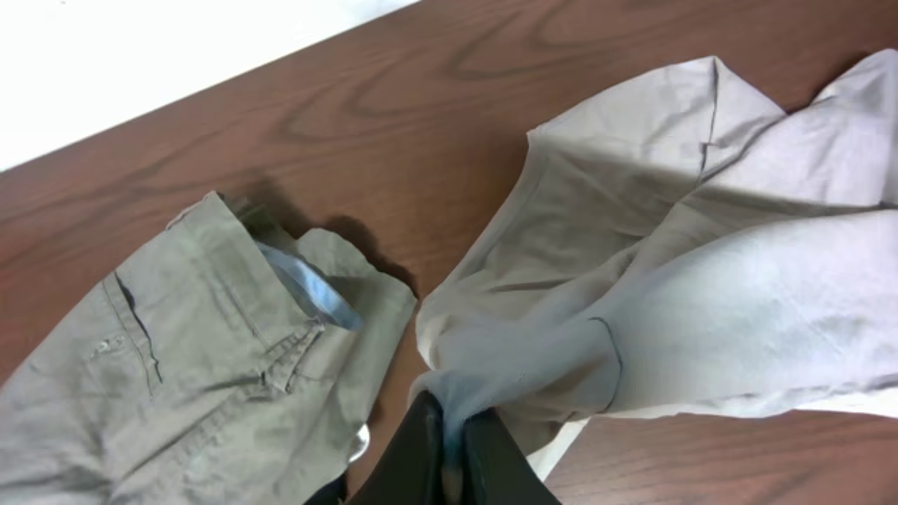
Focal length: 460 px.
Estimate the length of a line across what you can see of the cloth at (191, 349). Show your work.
Actual span ≈ 27.0 cm
Edge pixels: (37, 349), (394, 349)
Span in pixels = 394 − 37 = 357 px
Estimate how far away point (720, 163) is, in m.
0.370
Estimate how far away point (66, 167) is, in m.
0.568
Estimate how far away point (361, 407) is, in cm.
35.3
